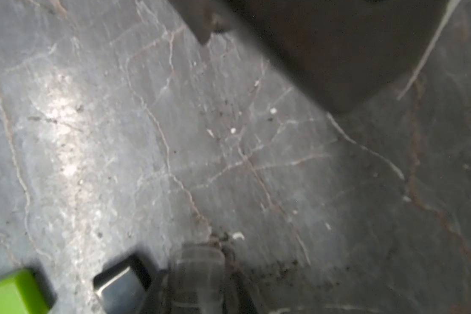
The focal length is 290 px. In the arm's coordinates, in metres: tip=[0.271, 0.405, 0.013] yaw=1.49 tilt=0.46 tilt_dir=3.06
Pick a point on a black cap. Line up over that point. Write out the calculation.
Black cap: pixel (121, 291)
Spot straight below the gripper: (204, 281)
Offset right in the picture: about -0.027 m
Offset up in the picture: about -0.002 m
Picture right, in the arm's axes = (cos(yaw), sin(yaw)) = (cos(1.49), sin(1.49)) = (0.081, 0.997)
Picture up, in the arm's axes = (-sin(yaw), cos(yaw)) = (-0.997, 0.081)
Move = offset right * picture right + offset up * picture up = -0.027 * (0.081, 0.997) + (-0.002) * (-0.997, 0.081) = (0.000, -0.027) m
Goal = tip + move = (0.271, 0.405) + (0.000, -0.027) = (0.271, 0.378) m
Length of the move = sqrt(0.000^2 + (-0.027)^2) = 0.027 m
Lined up to begin with (within 0.02 m)? 0.027 >= 0.02, so no
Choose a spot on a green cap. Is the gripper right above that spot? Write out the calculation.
Green cap: pixel (7, 306)
Spot straight below the gripper: (204, 281)
Offset right in the picture: about -0.064 m
Offset up in the picture: about -0.006 m
Picture right, in the arm's axes = (cos(yaw), sin(yaw)) = (cos(1.49), sin(1.49)) = (0.081, 0.997)
Picture up, in the arm's axes = (-sin(yaw), cos(yaw)) = (-0.997, 0.081)
Move = offset right * picture right + offset up * picture up = -0.064 * (0.081, 0.997) + (-0.006) * (-0.997, 0.081) = (0.001, -0.064) m
Goal = tip + move = (0.271, 0.405) + (0.001, -0.064) = (0.272, 0.341) m
Length of the move = sqrt(0.001^2 + (-0.064)^2) = 0.064 m
Lined up (within 0.02 m)? 0.064 >= 0.02, so no
